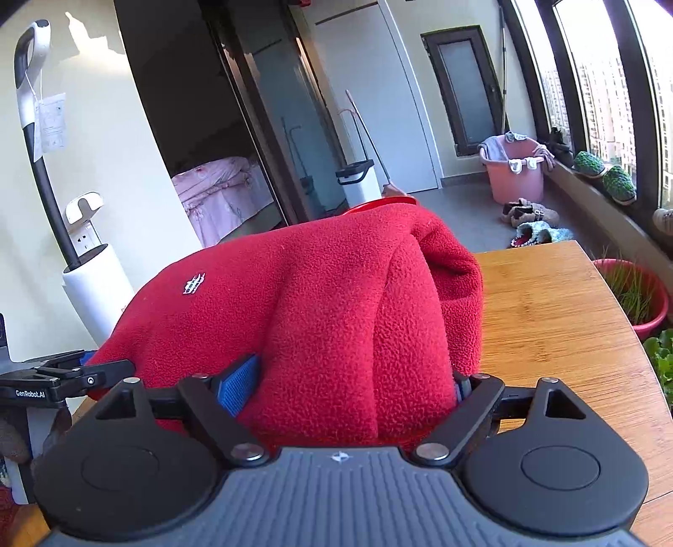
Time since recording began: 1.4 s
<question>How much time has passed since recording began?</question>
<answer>1.4 seconds</answer>
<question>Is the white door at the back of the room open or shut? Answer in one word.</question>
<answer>Shut</answer>
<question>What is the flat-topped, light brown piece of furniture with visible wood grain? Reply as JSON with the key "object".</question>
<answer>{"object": "table"}</answer>
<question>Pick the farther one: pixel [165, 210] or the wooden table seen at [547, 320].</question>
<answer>pixel [165, 210]</answer>
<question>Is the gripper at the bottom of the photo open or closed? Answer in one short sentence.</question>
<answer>The gripper is open.</answer>
